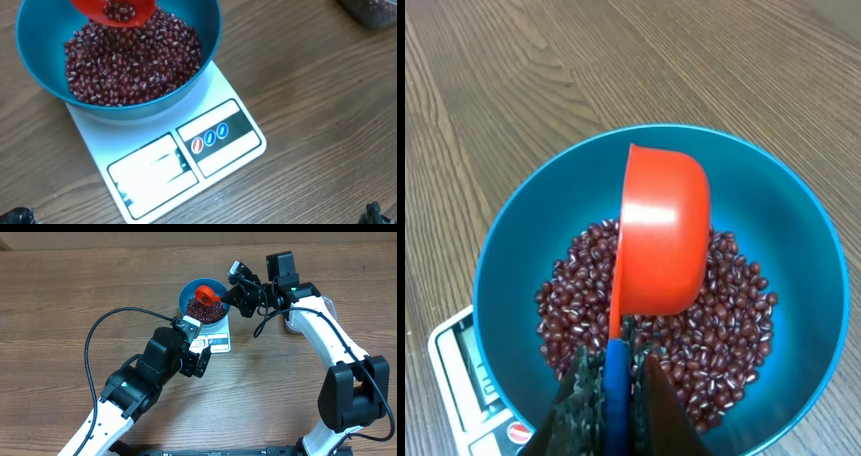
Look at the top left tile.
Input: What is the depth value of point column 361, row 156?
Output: It's about 34.4 centimetres away.
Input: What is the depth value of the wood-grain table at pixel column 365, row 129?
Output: It's about 35.6 centimetres away.
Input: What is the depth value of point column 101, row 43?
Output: It's about 32.3 centimetres away.
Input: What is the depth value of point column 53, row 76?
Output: It's about 29.4 centimetres away.
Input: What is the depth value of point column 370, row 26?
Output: It's about 40.3 centimetres away.
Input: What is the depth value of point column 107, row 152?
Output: It's about 31.1 centimetres away.
